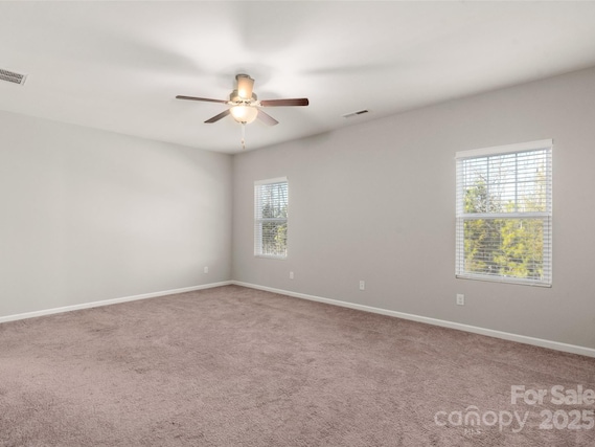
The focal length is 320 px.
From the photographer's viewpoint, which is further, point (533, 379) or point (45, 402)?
point (533, 379)

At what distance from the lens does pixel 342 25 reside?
7.77 feet

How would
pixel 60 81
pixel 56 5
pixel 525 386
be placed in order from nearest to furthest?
pixel 56 5
pixel 525 386
pixel 60 81

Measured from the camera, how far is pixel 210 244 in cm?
623

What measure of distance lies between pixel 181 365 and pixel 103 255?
9.65 feet

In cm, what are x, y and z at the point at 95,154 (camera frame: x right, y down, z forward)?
(-304, -104, 471)

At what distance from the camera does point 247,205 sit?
6.35 meters

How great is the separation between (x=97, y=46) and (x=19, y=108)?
2.26 metres

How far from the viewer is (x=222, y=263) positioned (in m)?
6.44

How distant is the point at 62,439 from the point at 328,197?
4107 mm

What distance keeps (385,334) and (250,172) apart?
3973 mm

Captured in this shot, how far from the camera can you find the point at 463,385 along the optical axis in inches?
97.0

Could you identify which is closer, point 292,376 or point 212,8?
point 212,8

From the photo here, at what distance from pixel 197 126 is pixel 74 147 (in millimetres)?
1774

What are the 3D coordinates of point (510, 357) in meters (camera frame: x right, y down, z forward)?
(1.93, 1.22, 3.00)

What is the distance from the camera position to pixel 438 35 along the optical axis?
2.53 meters

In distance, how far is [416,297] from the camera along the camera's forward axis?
4.13 meters

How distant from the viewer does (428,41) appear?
2607 millimetres

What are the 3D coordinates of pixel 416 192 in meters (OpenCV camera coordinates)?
(1.51, -0.40, 4.16)

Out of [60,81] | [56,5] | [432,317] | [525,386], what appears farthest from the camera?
[432,317]

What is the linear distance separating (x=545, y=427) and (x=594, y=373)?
116cm

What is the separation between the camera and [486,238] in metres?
3.66

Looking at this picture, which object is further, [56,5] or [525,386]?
[525,386]
